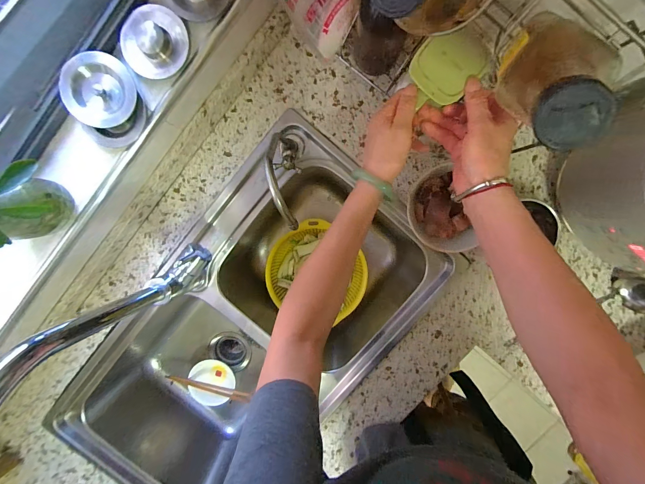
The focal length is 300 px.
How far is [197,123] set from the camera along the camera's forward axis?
18.18 inches

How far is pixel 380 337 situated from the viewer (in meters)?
0.541

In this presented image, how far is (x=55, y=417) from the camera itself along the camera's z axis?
0.564 meters

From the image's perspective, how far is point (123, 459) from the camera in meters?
0.598

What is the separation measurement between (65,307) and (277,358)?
0.418 meters

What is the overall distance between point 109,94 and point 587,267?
760 millimetres

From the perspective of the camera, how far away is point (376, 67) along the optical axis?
437 mm

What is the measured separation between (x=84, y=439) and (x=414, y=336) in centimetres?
66.2

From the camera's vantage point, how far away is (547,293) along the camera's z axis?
29.2cm

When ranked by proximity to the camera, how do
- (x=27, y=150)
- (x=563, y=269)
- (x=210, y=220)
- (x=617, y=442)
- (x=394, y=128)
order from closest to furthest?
(x=617, y=442) < (x=563, y=269) < (x=394, y=128) < (x=27, y=150) < (x=210, y=220)

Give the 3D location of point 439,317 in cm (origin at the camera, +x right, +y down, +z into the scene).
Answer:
(20.5, 13.1, 52.5)

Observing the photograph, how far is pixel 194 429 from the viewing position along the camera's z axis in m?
0.721

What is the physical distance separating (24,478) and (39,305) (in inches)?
15.79

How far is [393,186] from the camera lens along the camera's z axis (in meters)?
0.503

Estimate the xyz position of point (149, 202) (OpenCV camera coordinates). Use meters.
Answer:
(-0.288, -0.065, 0.499)

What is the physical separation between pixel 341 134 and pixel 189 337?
0.617 meters

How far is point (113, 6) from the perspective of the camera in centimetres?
37.6

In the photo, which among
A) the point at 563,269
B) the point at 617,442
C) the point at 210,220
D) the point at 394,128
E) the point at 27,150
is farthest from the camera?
the point at 210,220

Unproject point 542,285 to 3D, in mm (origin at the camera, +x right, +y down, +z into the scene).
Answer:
(217, 43, 296)

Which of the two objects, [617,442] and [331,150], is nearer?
[617,442]

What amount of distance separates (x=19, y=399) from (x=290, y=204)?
64.2 centimetres

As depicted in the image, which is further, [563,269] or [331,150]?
[331,150]
